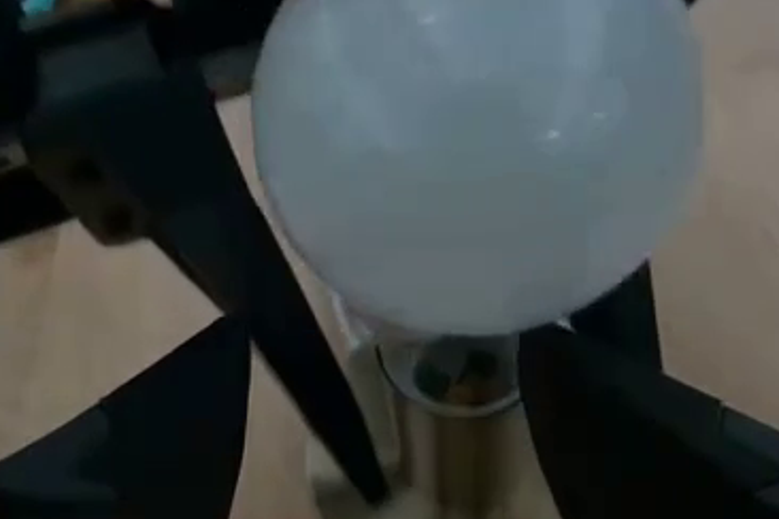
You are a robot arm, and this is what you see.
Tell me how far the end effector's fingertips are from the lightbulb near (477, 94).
50 mm.

